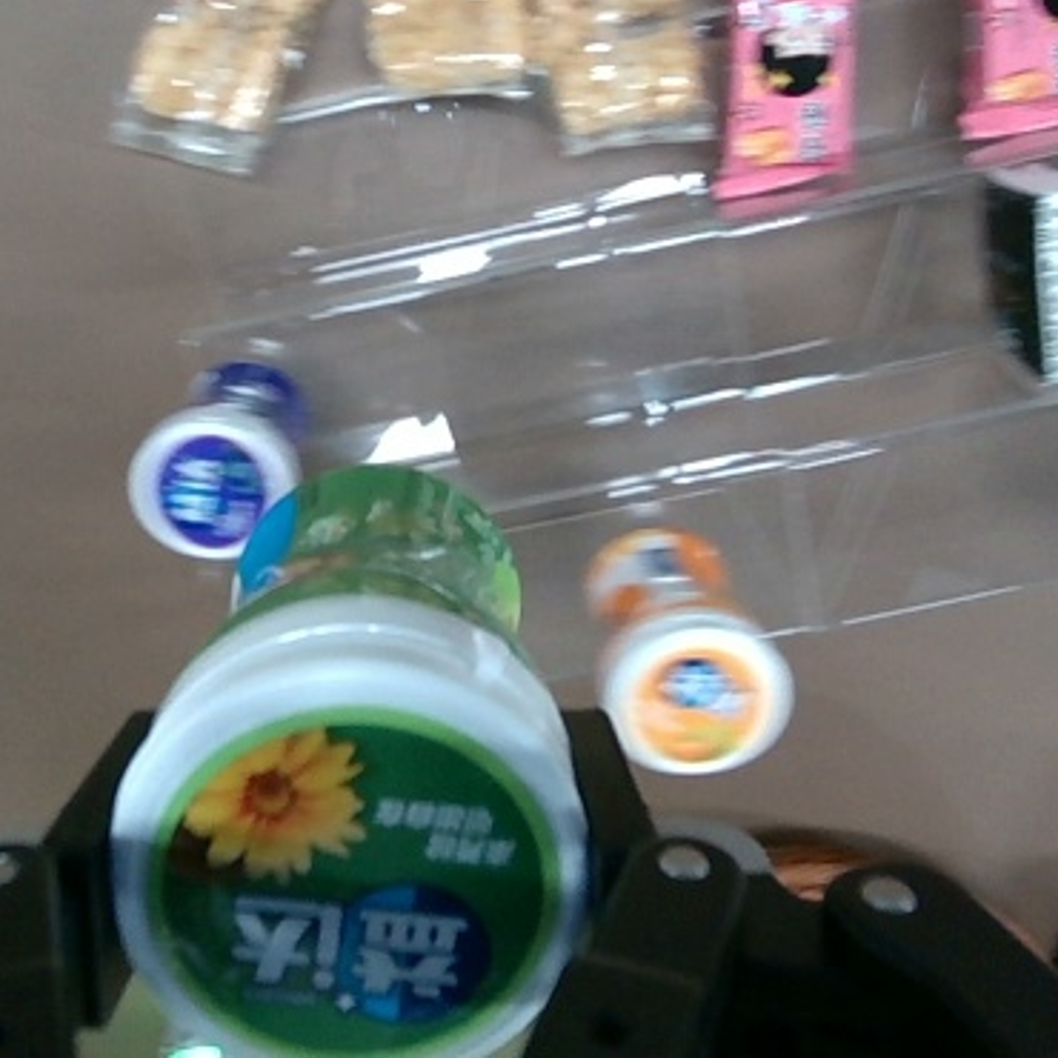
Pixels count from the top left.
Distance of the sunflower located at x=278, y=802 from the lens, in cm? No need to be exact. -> 12 cm
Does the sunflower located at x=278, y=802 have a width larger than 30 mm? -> no
